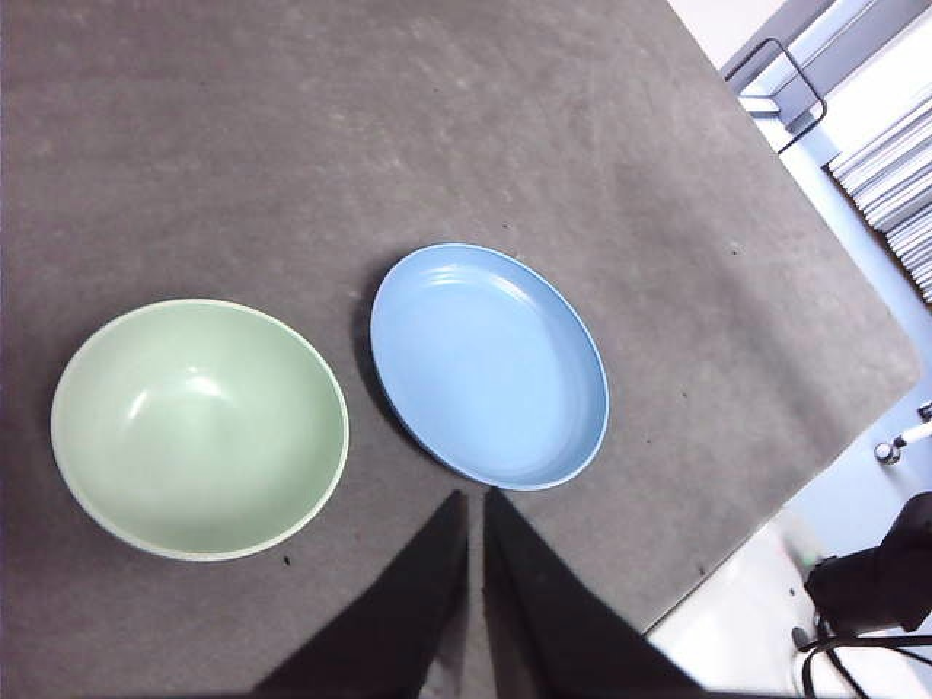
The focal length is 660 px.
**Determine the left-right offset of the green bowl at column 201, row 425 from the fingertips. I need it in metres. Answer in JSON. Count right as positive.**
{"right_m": -0.156}

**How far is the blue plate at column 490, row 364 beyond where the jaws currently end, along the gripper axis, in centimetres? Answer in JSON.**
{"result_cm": 35.9}

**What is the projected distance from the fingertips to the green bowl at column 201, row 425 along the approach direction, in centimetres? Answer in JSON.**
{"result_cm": 22.9}

